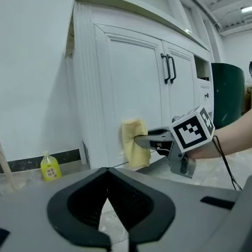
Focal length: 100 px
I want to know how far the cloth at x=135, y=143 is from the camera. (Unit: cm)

32.3 cm

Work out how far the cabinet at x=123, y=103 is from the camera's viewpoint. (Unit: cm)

30.9 cm

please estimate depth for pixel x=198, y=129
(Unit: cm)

18.5 cm

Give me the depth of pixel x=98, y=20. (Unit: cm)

21.4 cm

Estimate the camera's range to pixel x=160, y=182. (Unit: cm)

8.1 cm

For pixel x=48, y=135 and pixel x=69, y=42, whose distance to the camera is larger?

Pixel x=48, y=135

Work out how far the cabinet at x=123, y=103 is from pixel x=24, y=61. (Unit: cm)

75.0 cm

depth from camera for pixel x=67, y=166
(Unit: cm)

66.2 cm

